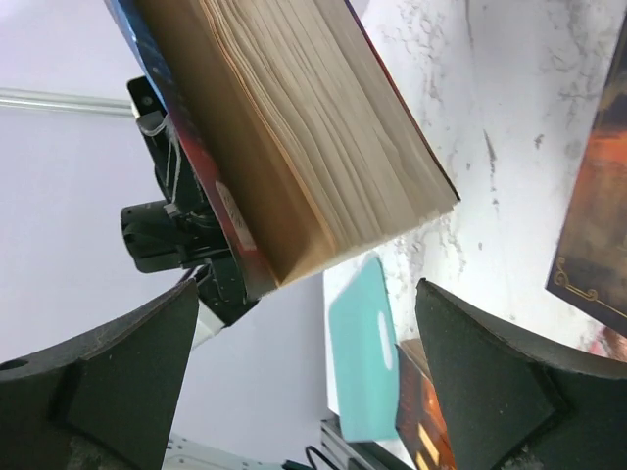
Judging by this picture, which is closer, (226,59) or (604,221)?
(226,59)

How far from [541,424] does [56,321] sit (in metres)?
0.926

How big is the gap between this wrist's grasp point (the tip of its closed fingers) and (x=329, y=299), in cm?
69.0

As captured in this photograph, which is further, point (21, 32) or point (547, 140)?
point (21, 32)

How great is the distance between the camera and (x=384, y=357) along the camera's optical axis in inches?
21.36

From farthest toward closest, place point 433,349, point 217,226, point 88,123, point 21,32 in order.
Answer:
point 88,123 > point 21,32 > point 217,226 > point 433,349

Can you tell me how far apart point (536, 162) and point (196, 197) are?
0.257m

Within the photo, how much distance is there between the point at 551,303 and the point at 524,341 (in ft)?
0.723

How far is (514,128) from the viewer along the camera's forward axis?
30.7cm

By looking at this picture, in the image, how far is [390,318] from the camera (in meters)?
0.527

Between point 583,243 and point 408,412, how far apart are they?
0.291 metres

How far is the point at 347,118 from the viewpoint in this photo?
146mm

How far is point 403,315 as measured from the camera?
19.35 inches

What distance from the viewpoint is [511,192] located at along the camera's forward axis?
30.9cm

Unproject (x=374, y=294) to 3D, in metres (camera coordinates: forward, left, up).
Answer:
(0.583, -0.096, -0.089)

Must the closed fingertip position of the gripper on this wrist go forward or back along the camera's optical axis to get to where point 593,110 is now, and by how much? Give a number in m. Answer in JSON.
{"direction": "forward", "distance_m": 0.092}

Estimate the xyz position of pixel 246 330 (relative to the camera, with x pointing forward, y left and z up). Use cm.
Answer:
(86.8, 14.8, -21.4)

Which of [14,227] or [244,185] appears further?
[14,227]

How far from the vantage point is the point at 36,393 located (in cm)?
6.1

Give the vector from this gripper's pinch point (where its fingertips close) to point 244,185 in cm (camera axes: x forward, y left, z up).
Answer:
(1.0, 2.6, 4.2)

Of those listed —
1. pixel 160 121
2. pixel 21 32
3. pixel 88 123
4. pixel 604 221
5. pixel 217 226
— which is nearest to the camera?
pixel 604 221

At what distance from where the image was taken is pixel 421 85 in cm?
45.8

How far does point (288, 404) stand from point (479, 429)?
83.5cm

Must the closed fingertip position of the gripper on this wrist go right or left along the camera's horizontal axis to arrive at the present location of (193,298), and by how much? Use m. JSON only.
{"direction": "left", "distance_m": 0.042}

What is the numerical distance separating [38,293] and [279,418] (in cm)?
57.6

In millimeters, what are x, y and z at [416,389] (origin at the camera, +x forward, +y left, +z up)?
(399, -110, -161)

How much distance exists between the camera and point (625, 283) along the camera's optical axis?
0.191 meters
